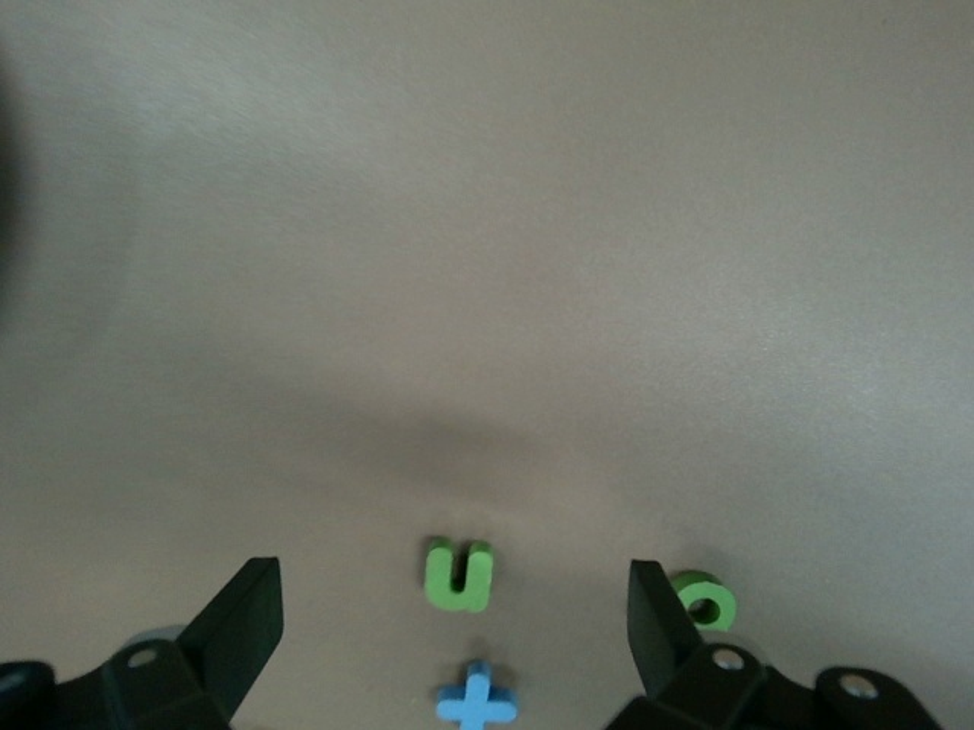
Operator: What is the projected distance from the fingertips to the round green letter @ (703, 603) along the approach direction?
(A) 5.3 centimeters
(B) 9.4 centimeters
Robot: (A) 5.3 centimeters
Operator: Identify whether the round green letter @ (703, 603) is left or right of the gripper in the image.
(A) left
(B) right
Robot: (B) right
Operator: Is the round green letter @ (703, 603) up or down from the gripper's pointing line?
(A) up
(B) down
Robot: (B) down
